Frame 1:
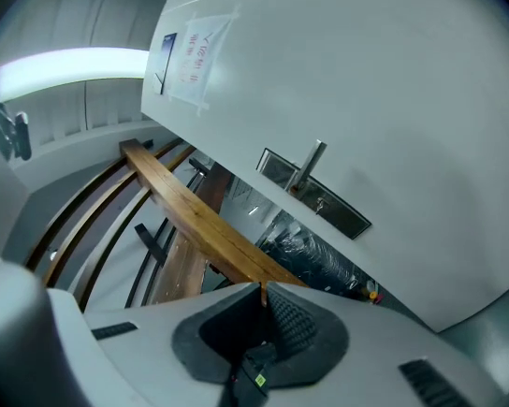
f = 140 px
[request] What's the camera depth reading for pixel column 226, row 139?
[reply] 17.0 inches.
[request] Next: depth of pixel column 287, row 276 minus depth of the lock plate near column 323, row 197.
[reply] 10.1 inches.
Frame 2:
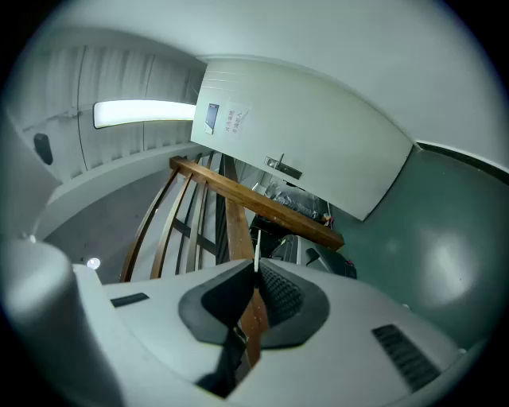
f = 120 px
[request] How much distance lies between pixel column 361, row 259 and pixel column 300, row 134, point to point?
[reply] 50.2 inches.
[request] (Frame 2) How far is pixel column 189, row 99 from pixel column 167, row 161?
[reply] 37.0 inches.
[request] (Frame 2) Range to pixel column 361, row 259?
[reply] 34.5 inches.
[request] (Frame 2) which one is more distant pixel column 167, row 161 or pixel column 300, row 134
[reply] Pixel column 167, row 161.
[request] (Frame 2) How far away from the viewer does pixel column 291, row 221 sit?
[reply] 48.8 inches.
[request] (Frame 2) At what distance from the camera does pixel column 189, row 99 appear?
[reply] 49.6 inches.
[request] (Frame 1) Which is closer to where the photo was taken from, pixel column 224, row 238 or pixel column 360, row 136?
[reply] Pixel column 360, row 136.
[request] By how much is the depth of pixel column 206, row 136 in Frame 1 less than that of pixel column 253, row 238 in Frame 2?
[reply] 44.9 inches.
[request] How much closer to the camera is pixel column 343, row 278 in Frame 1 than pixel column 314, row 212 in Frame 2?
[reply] 31.7 inches.
